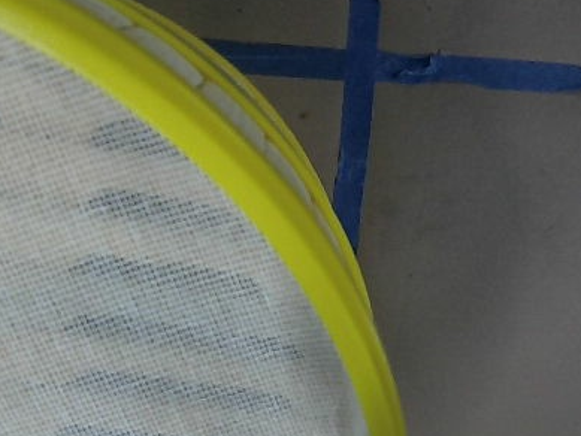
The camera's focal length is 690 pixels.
In the real scene, the surface at column 354, row 306 and the surface at column 166, row 336 are separated by 2.3 inches, point to point.
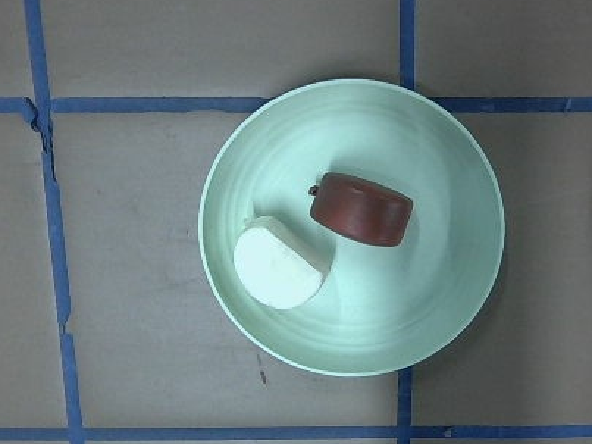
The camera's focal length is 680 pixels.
In the real scene, the surface at column 556, row 203 and the surface at column 5, row 274 are separated by 15.2 inches, point to point.
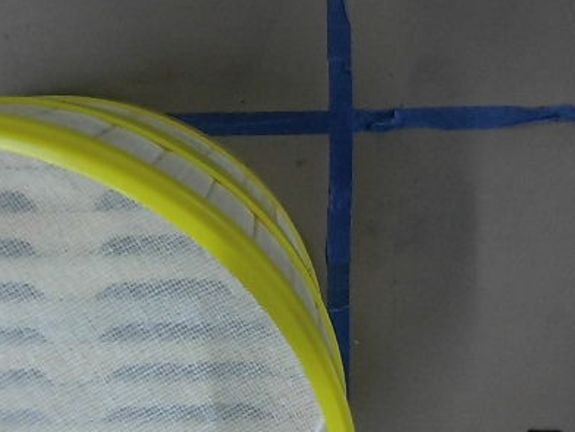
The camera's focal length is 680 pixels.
In the real scene, the surface at column 35, row 37 and the surface at column 150, row 140 are separated by 4.0 inches, point to point.
